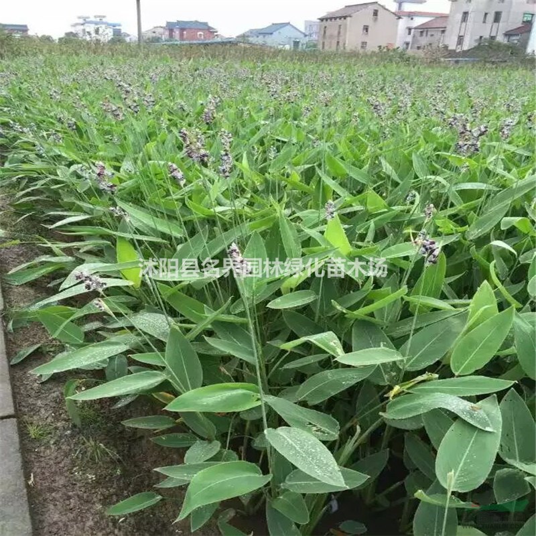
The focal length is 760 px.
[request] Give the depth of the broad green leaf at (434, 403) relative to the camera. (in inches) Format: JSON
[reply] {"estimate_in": 101.6}
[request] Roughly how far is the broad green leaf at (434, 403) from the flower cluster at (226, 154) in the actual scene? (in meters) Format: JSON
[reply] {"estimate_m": 1.124}
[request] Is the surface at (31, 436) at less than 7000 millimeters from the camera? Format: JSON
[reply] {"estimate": true}
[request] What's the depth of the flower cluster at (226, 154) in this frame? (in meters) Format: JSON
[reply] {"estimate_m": 2.660}
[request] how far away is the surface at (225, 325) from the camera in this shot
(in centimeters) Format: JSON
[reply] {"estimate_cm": 262.8}
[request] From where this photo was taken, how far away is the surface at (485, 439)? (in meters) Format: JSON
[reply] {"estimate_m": 2.574}
